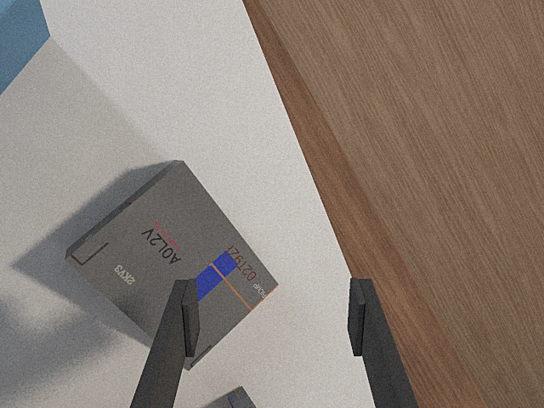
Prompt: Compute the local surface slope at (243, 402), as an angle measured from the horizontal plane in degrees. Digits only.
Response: 90

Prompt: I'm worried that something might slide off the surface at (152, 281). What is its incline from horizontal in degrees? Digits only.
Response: 15

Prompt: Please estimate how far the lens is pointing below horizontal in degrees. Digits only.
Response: 68

